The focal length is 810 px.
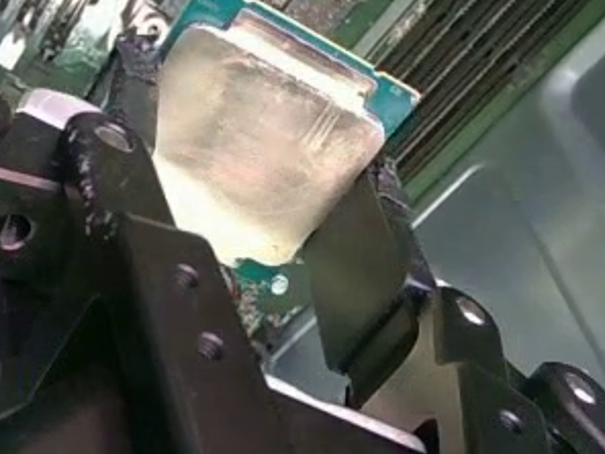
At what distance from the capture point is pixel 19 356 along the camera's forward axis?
99 mm

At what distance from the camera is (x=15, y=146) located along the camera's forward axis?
0.106 metres

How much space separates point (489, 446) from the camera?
0.301ft

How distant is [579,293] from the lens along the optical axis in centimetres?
22.3

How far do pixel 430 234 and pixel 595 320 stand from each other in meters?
0.081

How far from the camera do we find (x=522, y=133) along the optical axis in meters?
0.272

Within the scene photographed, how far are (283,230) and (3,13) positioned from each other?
0.129m

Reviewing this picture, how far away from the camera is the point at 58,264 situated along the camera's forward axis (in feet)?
0.349

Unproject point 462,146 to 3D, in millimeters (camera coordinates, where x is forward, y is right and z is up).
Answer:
(285, 54, 28)

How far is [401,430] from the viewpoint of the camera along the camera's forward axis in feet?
0.349

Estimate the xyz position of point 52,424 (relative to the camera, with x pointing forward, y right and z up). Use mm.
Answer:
(69, -22, -17)

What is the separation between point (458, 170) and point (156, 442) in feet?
0.758

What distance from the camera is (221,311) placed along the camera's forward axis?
0.278 feet

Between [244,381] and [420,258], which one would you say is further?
[420,258]

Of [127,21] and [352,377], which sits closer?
[352,377]

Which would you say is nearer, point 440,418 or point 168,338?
point 168,338

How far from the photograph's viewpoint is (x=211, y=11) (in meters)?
0.133

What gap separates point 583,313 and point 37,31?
0.569 ft

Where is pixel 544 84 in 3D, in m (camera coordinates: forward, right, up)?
(0.272, 0.077, 0.046)

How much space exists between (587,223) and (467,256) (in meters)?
0.044

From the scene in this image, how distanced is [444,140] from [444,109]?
0.011 m

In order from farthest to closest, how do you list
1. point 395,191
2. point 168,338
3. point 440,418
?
point 395,191 > point 440,418 > point 168,338

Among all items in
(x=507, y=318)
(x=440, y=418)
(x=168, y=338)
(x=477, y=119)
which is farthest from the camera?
(x=477, y=119)
